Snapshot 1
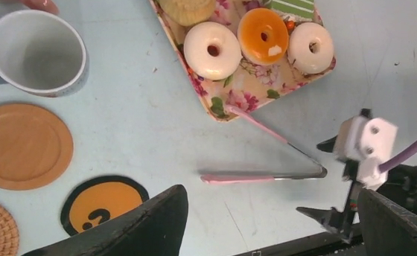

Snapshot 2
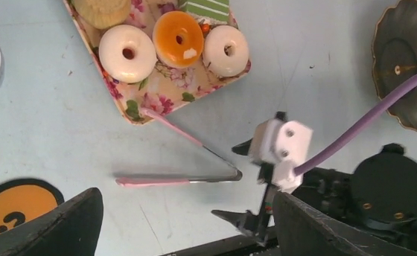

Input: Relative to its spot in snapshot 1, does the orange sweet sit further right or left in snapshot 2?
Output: left
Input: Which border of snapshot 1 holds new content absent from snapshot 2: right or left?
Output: left
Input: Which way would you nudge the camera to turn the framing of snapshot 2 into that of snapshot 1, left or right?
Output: left
